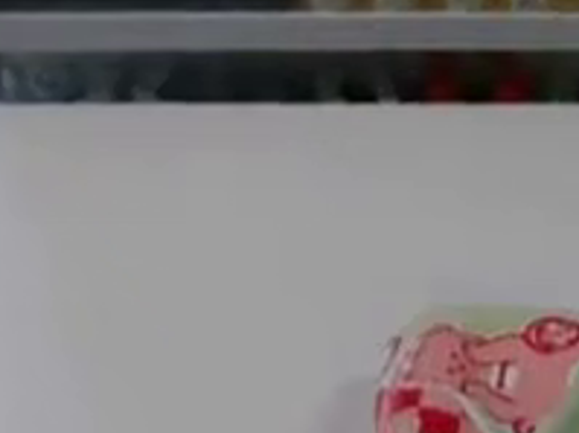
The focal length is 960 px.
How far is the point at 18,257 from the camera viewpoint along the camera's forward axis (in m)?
0.406

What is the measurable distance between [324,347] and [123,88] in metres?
1.001

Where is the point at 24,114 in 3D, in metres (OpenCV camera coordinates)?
(-0.146, -0.055, 0.563)

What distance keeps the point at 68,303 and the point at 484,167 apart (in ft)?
0.713

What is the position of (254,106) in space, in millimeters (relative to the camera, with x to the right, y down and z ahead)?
(-18, -61, 564)

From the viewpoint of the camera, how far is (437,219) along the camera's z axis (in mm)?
428

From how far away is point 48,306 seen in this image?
0.370 m

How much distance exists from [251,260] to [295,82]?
0.959m

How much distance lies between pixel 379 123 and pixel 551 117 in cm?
9.7

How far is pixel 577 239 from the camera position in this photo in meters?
0.406

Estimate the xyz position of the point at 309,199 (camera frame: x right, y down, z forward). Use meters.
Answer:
(0.010, -0.007, 0.452)

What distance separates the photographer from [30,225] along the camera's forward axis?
1.426ft

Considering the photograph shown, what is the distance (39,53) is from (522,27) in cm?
66.8

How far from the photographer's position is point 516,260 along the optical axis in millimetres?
388

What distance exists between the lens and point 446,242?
16.03 inches

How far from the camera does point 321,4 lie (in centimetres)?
107.8

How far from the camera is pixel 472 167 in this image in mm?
478
